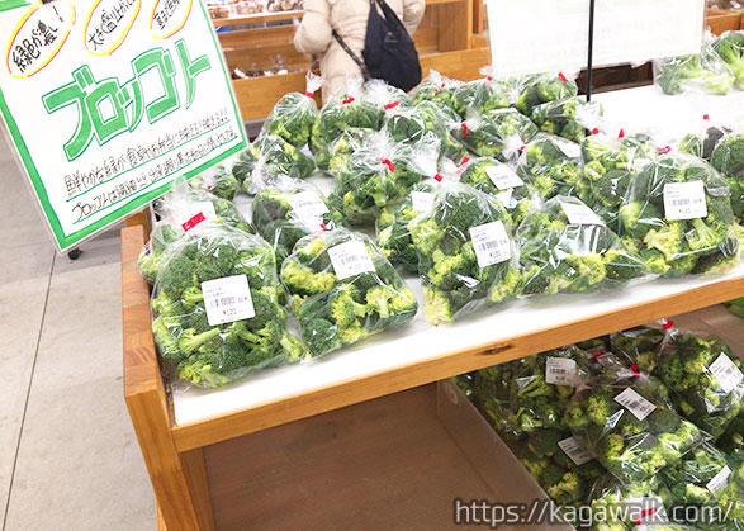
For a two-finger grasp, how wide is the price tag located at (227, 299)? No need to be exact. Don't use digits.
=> Six centimetres.
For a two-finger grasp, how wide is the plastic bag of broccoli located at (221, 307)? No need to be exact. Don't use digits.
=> Fifteen centimetres.
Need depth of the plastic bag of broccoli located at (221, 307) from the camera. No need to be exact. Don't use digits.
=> One hundred one centimetres.
